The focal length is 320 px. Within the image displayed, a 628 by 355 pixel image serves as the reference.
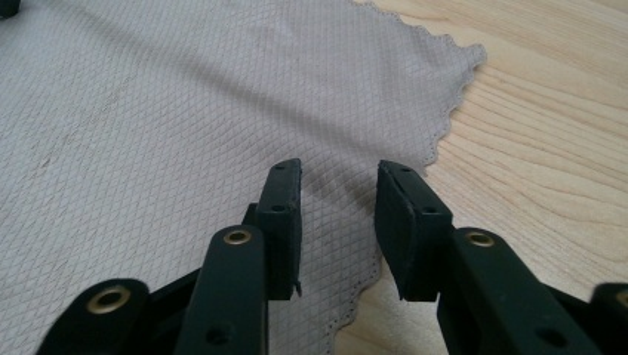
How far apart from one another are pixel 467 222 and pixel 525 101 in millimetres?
65

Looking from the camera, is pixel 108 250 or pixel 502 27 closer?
pixel 108 250

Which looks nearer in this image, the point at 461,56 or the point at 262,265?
the point at 262,265

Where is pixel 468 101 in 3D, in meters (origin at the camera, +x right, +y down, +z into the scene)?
(0.065, -0.032, 0.135)

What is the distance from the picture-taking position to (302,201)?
11.4 centimetres

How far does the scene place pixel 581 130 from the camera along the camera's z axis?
129mm

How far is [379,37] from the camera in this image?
15.1 cm

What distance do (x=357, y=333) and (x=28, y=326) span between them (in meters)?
0.098

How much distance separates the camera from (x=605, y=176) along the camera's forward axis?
12.0 cm

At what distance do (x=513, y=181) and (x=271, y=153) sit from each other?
0.090 meters

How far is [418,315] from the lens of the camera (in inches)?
3.86

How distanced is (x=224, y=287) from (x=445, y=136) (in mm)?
104

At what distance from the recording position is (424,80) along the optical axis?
0.458 ft

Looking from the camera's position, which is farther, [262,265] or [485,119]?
[485,119]

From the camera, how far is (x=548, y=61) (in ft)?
0.477

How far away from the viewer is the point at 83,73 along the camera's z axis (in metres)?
0.139

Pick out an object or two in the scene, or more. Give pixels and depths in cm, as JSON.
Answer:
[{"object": "bare table", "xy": [547, 148], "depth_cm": 12.5}, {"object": "cloth", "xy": [184, 95], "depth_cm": 13.4}]

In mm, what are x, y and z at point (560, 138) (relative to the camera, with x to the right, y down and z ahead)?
(98, -16, 127)
